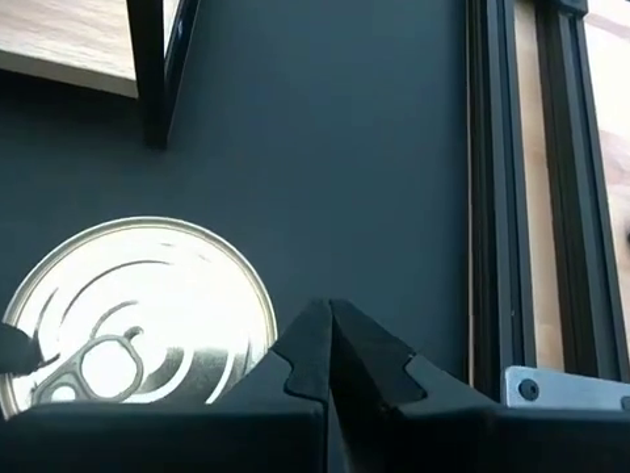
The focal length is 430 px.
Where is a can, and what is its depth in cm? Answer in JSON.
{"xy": [141, 302], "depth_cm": 16.9}
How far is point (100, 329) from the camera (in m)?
0.16
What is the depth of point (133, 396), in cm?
15.7
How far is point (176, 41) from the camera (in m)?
0.18
